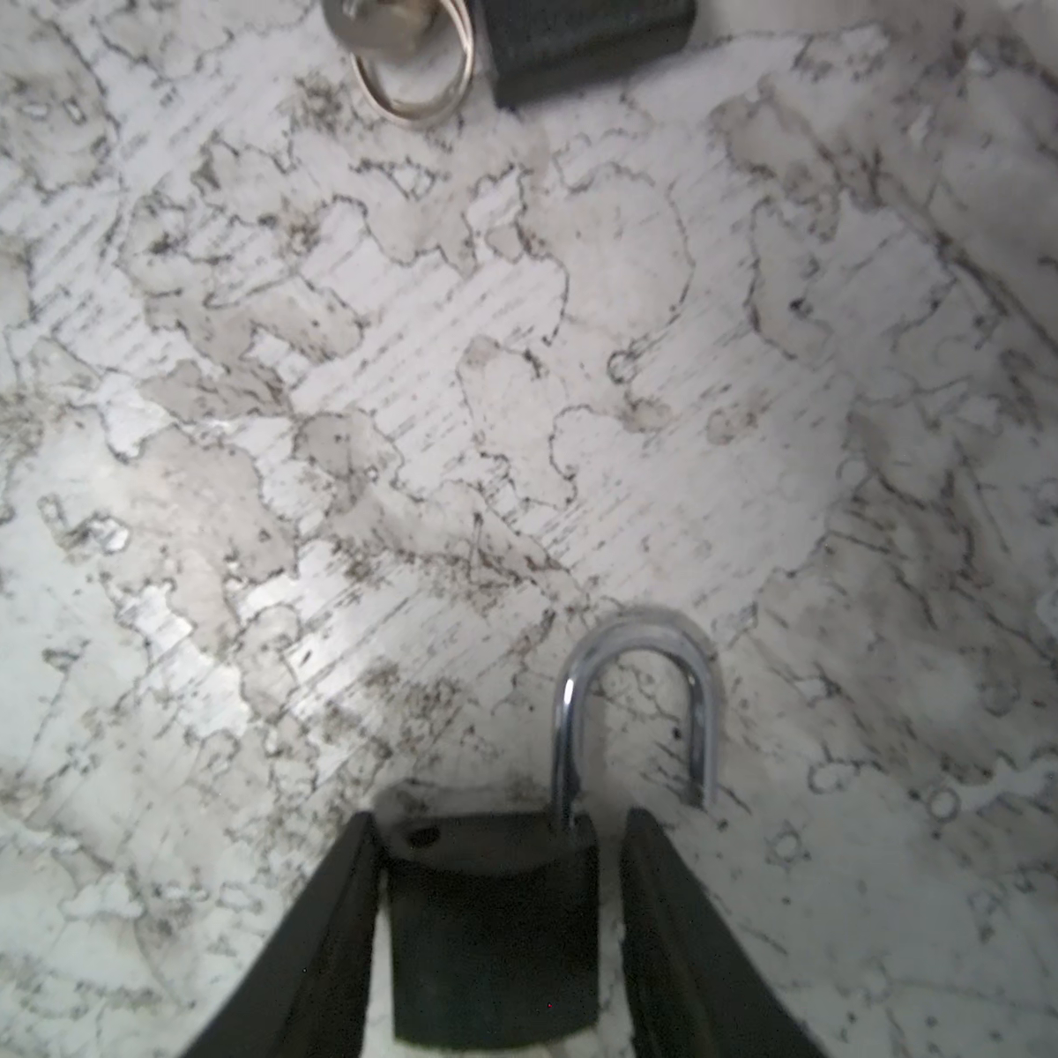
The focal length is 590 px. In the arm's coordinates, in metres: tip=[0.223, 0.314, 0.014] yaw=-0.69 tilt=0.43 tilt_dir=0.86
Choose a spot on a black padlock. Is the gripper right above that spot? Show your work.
Black padlock: pixel (496, 935)
Where the gripper would land: (500, 844)
Gap right in the image ≈ -0.001 m
Gap up in the image ≈ -0.006 m
Image right, in the arm's axes = (cos(yaw), sin(yaw)) = (cos(-0.69), sin(-0.69)) = (0.771, -0.637)
Image up, in the arm's axes = (-sin(yaw), cos(yaw)) = (0.637, 0.771)
Move = gap right × image right + gap up × image up = -0.001 × (0.771, -0.637) + (-0.006) × (0.637, 0.771) = (-0.005, -0.004) m
New position = tip + move = (0.223, 0.314) + (-0.005, -0.004) = (0.218, 0.310) m
Distance to move = √((-0.005)² + (-0.004)²) = 0.006 m
Lined up (within 0.02 m)? 0.006 < 0.02, so yes
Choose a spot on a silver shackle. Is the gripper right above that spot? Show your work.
Silver shackle: pixel (639, 631)
Where the gripper would land: (500, 844)
Gap right in the image ≈ 0.022 m
Gap up in the image ≈ 0.031 m
Image right, in the arm's axes = (cos(yaw), sin(yaw)) = (cos(-0.69), sin(-0.69)) = (0.771, -0.637)
Image up, in the arm's axes = (-sin(yaw), cos(yaw)) = (0.637, 0.771)
Move = gap right × image right + gap up × image up = 0.022 × (0.771, -0.637) + 0.031 × (0.637, 0.771) = (0.037, 0.010) m
New position = tip + move = (0.223, 0.314) + (0.037, 0.010) = (0.260, 0.324) m
Distance to move = √(0.037² + 0.010²) = 0.038 m
Lined up (within 0.02 m)? 0.038 ≥ 0.02, so no
